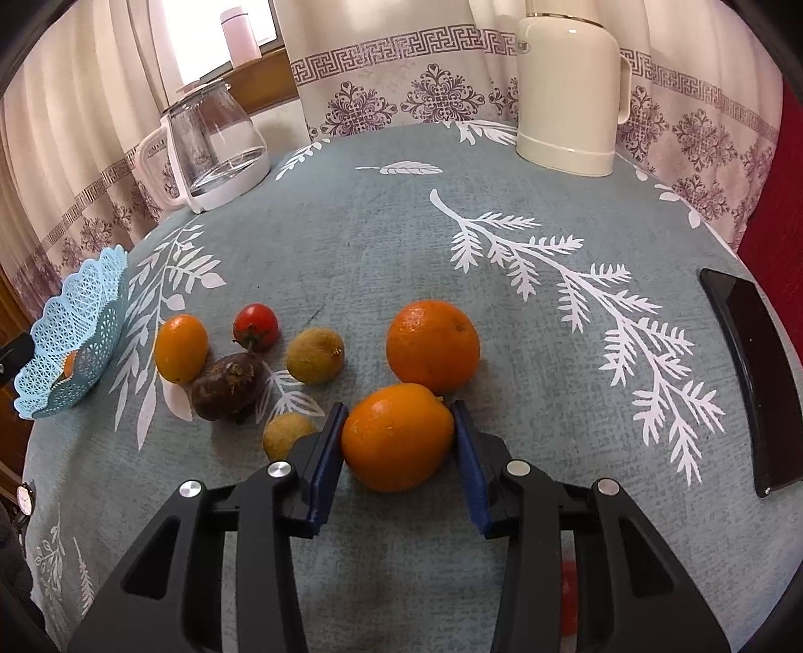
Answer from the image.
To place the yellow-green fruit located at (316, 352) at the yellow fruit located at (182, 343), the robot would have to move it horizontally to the left in the image.
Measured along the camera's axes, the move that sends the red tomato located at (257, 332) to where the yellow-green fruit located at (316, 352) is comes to 4.1 centimeters to the right, 0.9 centimeters down and 2.4 centimeters back.
